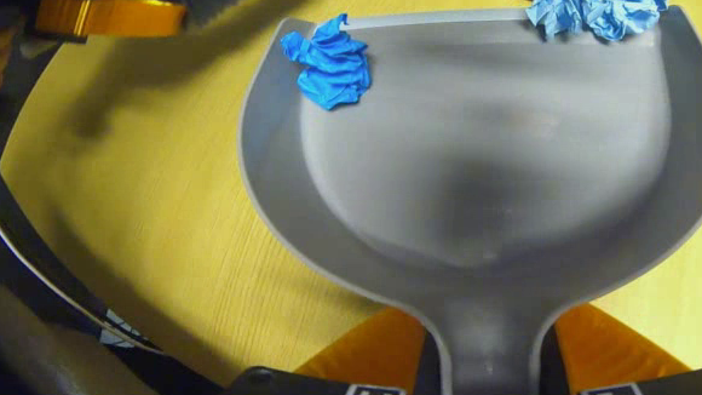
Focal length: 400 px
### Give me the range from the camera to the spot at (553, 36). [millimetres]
148mm

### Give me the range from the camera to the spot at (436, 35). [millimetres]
172mm

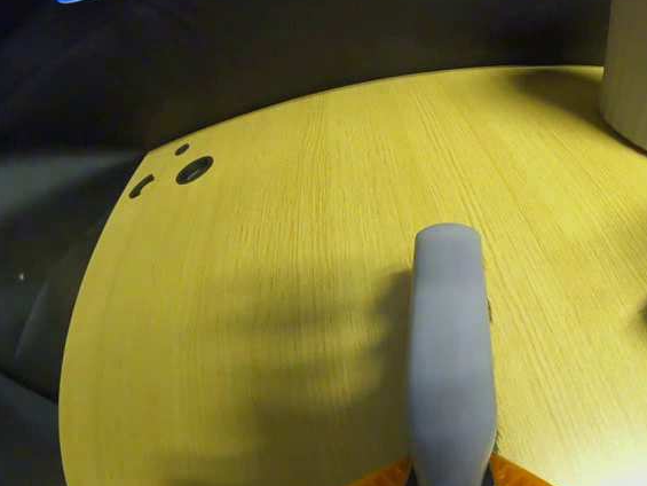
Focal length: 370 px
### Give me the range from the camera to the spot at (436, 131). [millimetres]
315mm

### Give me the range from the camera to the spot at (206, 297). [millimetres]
265mm

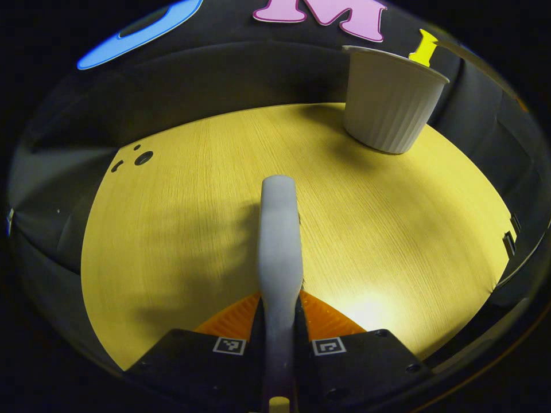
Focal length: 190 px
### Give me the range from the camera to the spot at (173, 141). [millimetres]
338mm

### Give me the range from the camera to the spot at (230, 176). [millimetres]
265mm

